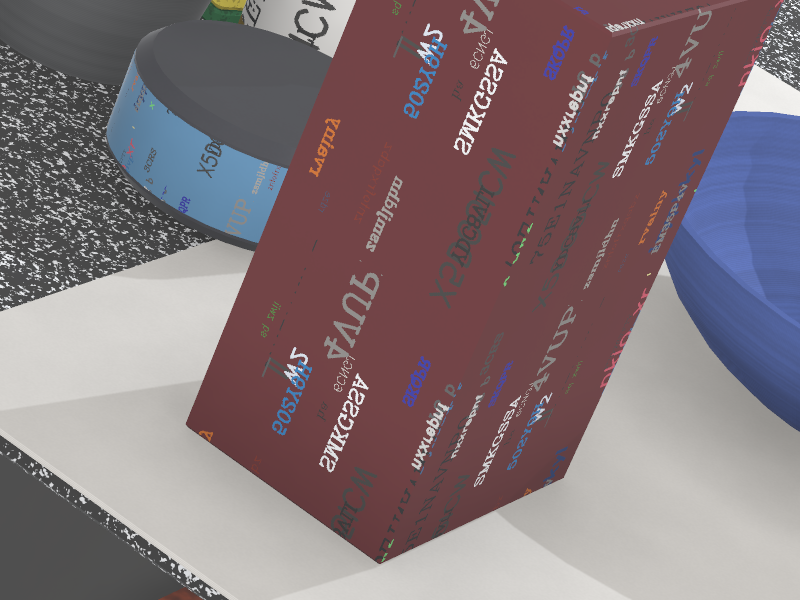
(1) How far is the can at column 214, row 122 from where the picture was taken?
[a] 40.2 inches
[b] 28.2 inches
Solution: [a] 40.2 inches
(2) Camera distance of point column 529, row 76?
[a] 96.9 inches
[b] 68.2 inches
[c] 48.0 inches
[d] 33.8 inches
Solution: [d] 33.8 inches
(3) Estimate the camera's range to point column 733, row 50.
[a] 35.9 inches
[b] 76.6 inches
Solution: [a] 35.9 inches
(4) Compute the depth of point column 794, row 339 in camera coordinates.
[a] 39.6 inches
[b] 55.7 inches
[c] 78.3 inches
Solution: [a] 39.6 inches
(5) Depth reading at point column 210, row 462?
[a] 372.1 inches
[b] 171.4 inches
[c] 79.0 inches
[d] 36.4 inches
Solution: [d] 36.4 inches
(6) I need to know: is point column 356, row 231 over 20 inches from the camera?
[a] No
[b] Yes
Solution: [b] Yes
